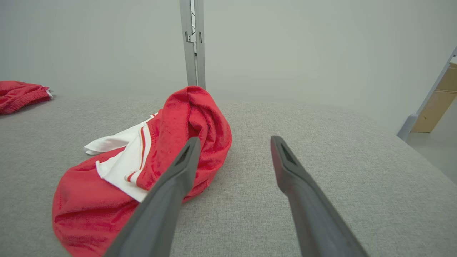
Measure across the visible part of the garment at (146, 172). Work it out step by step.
Actual span ≈ 20.3 cm
Edge pixels: (57, 237), (223, 117)
Span in the image = sqrt((223 - 57)^2 + (237 - 117)^2) = 205 px
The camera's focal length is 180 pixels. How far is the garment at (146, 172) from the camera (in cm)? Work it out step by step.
Depth = focal length * actual span / span in the image = 180 * 20.3 / 205 = 17.8 cm
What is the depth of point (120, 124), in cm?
33.0
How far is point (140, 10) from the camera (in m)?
0.619
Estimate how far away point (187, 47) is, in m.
0.681
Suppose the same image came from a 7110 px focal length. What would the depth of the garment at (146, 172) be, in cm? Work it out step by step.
Depth = focal length * actual span / span in the image = 7110 * 20.3 / 205 = 704.1 cm
